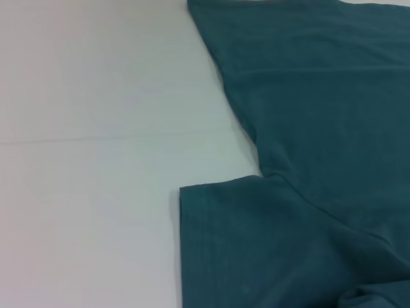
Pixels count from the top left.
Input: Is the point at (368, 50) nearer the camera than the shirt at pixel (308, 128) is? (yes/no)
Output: no
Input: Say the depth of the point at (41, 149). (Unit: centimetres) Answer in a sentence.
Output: The point at (41, 149) has a depth from the camera of 32.3 cm.
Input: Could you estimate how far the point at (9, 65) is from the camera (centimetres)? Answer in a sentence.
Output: The depth of the point at (9, 65) is 42.8 cm.
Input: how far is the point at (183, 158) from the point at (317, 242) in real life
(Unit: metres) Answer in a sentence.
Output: The 3D distance between the point at (317, 242) and the point at (183, 158) comes to 0.127 m.
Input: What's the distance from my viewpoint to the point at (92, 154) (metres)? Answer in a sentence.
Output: The depth of the point at (92, 154) is 0.324 m.
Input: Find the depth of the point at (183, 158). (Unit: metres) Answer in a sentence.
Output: The point at (183, 158) appears at a camera distance of 0.328 m.
